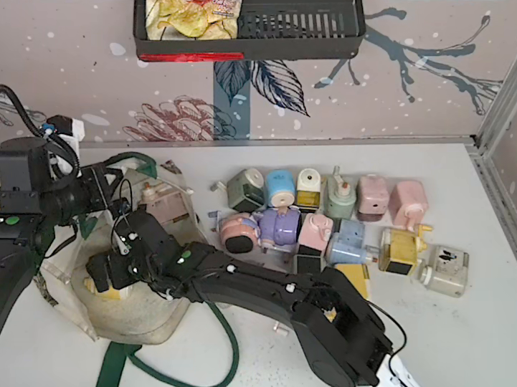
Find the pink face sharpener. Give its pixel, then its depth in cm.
(238, 231), 100.1 cm
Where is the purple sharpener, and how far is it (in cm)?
(284, 228), 101.0 cm
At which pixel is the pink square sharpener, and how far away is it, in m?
(410, 200), 1.035 m
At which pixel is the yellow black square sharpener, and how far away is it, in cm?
(398, 249), 99.2 cm
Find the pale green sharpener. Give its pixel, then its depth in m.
(340, 203), 1.047 m
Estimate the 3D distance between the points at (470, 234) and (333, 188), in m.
0.29
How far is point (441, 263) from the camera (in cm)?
97.4
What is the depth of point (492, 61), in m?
1.11
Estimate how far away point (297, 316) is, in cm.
61.2
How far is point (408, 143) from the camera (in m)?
1.26
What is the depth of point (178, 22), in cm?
88.7
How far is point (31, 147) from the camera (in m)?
0.65
